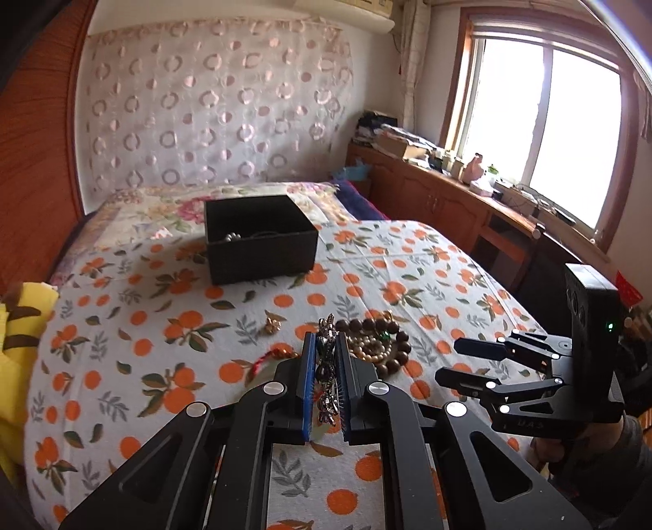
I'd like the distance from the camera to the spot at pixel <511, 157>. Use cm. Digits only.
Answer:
127.6
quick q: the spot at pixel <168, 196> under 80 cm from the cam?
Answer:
no
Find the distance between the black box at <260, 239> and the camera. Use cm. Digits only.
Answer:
25.4
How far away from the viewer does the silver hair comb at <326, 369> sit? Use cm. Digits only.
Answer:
11.9
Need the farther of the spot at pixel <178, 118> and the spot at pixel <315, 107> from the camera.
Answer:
spot at pixel <315, 107>
